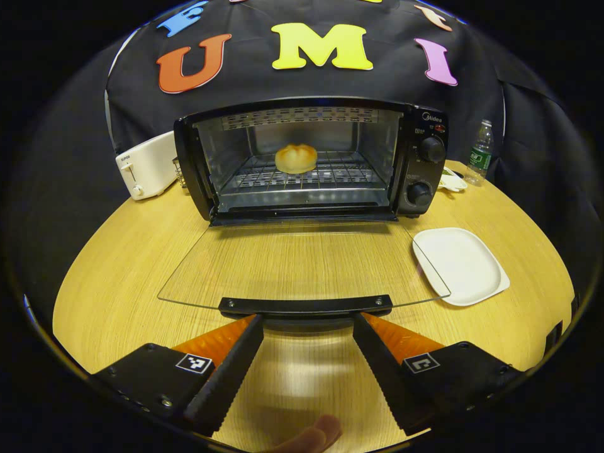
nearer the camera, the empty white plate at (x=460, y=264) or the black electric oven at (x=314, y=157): the empty white plate
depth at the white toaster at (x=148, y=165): 35.6 cm
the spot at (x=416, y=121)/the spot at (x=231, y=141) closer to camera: the spot at (x=416, y=121)
